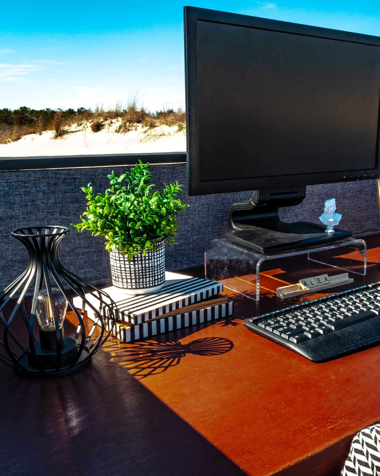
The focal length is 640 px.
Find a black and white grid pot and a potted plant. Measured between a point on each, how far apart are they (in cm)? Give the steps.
Black and white grid pot: pixel (139, 271), depth ≈ 119.1 cm
Potted plant: pixel (135, 227), depth ≈ 116.4 cm
Gap across the image ≈ 8.1 cm
Depth gap = 119.1 − 116.4 = 2.7 cm
Distance = √(gap across the image² + depth gap²) = √(8.1² + 2.7²) = 8.5 cm
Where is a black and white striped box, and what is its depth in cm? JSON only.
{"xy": [159, 300], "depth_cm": 116.9}
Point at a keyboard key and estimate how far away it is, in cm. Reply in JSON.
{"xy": [351, 319], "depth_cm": 112.5}
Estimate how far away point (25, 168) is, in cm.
134.9
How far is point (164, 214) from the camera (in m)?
1.183
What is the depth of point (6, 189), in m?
1.329
